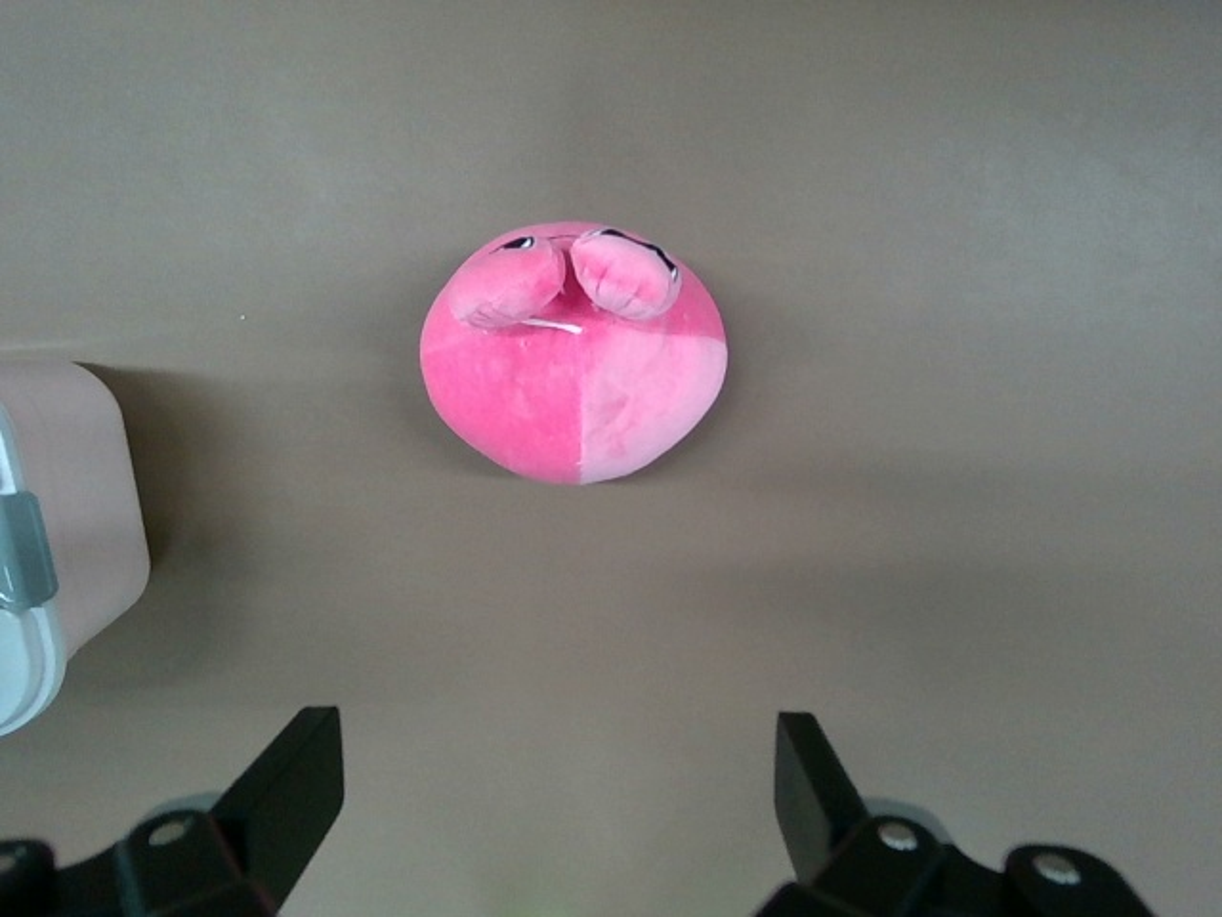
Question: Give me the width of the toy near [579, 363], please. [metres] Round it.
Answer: 0.16 m

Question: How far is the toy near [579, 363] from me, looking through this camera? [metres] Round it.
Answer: 0.39 m

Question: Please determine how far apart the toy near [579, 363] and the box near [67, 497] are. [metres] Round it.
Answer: 0.31 m

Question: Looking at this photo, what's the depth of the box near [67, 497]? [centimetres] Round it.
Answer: 42 cm

